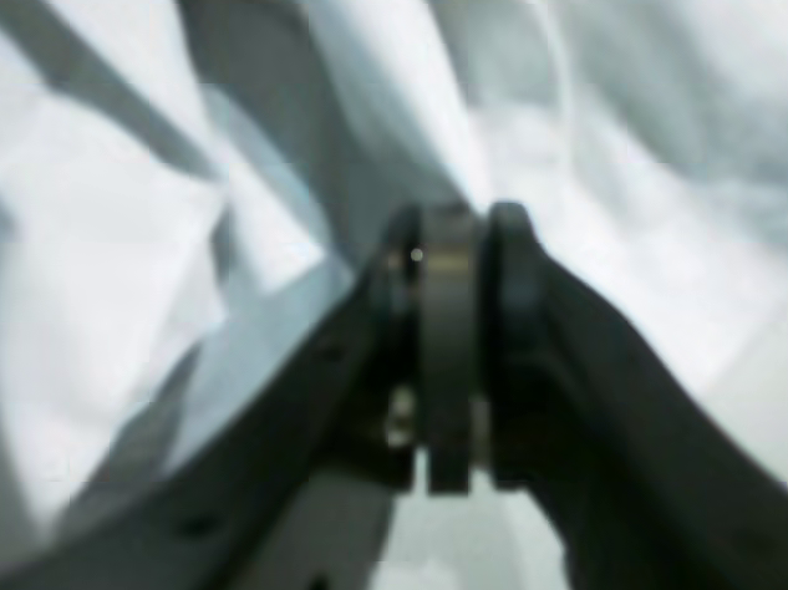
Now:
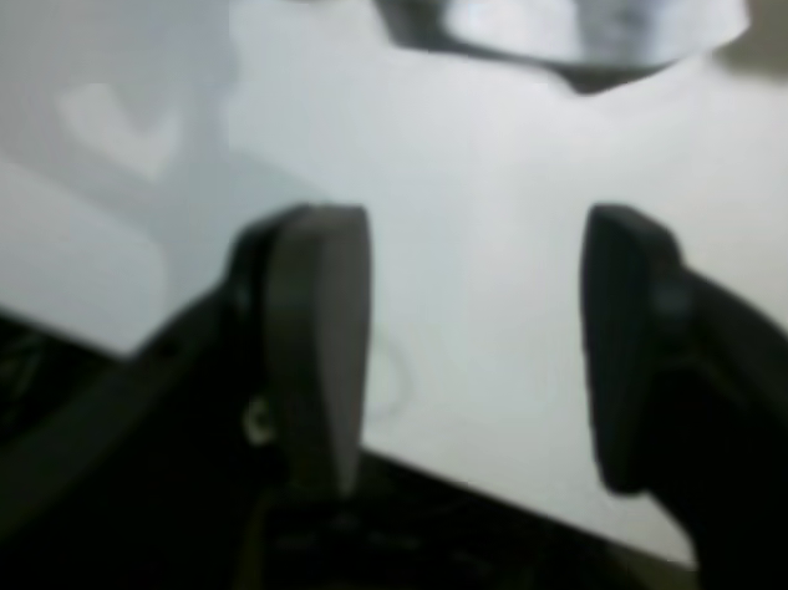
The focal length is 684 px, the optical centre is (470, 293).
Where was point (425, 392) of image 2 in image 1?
out of view
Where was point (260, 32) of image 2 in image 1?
out of view
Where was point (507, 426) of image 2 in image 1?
out of view
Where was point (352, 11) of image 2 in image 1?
out of view
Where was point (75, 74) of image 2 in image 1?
out of view
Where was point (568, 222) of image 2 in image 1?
out of view
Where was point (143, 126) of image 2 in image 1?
out of view
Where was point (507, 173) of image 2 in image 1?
out of view
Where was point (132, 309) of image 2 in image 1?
out of view
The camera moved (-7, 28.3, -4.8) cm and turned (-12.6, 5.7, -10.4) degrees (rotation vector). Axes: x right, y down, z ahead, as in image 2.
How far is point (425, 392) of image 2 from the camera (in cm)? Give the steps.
In image 1: out of view, so can't triangulate
Depth ≈ 23.0 cm
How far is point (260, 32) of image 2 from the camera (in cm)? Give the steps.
In image 1: out of view, so can't triangulate
Depth ≈ 18.9 cm
